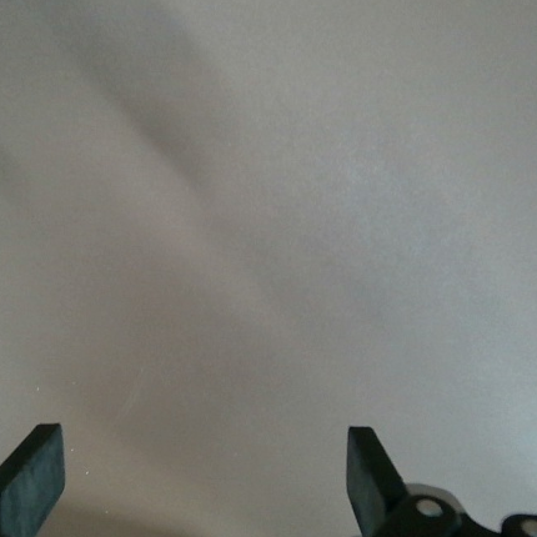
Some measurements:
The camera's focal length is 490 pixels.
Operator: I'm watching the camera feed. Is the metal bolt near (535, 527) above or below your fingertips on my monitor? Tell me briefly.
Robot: In the image, the metal bolt near (535, 527) is below the fingertips.
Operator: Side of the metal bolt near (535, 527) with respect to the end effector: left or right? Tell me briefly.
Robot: For the metal bolt near (535, 527), it's right.
